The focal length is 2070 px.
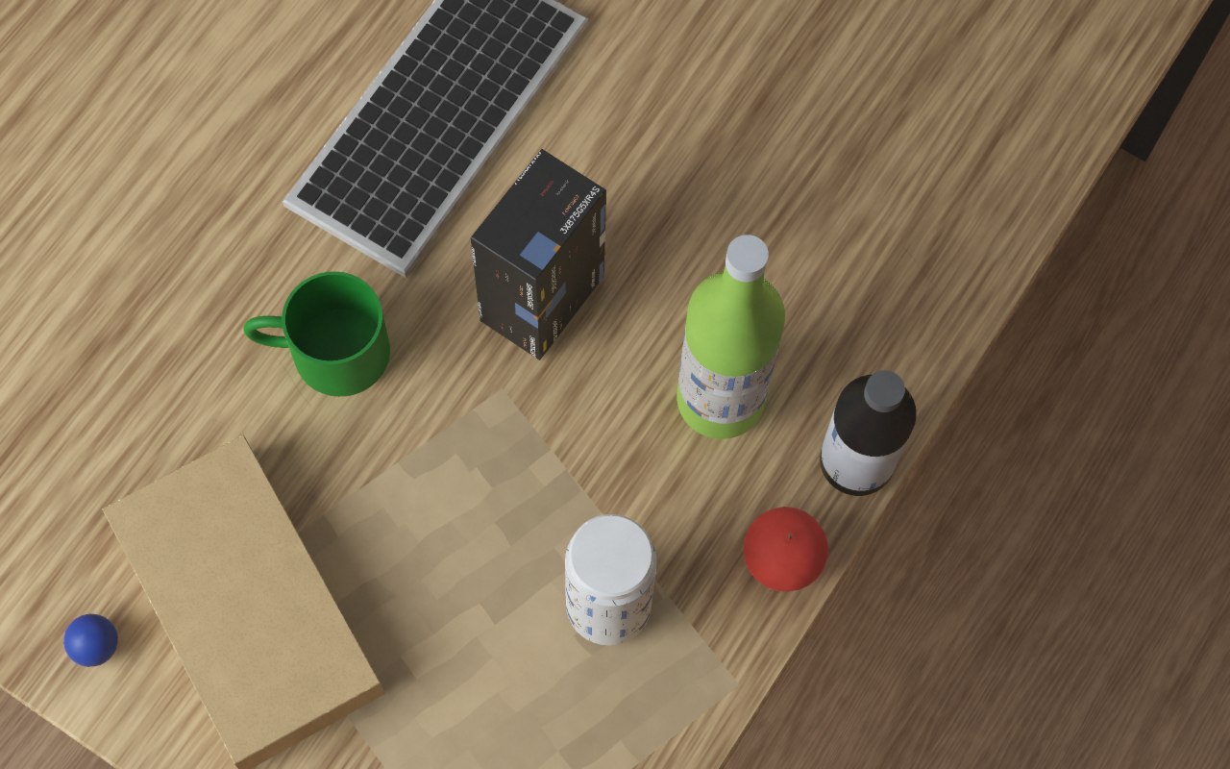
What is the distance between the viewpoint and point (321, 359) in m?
1.787

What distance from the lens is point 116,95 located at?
1877 millimetres

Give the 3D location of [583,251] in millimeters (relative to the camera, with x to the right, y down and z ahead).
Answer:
(-26, -110, 1708)

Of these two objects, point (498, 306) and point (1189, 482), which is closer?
point (498, 306)

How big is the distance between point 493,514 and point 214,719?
0.934ft

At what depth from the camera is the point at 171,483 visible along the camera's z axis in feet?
5.590

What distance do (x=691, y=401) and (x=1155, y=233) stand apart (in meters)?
1.125

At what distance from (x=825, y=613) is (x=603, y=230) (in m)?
0.869

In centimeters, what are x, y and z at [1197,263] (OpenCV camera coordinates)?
(73.6, -15.2, 262.1)

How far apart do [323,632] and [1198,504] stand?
1.266 meters

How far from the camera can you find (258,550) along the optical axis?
1.685m

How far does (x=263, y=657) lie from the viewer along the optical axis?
1.654 meters

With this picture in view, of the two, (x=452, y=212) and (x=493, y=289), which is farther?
(x=452, y=212)

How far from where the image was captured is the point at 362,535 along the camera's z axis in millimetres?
1736

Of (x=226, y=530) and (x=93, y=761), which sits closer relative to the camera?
(x=226, y=530)

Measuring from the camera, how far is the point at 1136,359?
2.573 metres

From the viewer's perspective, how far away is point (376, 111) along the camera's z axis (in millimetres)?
1857

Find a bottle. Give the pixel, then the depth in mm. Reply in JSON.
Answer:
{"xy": [868, 434], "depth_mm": 1632}
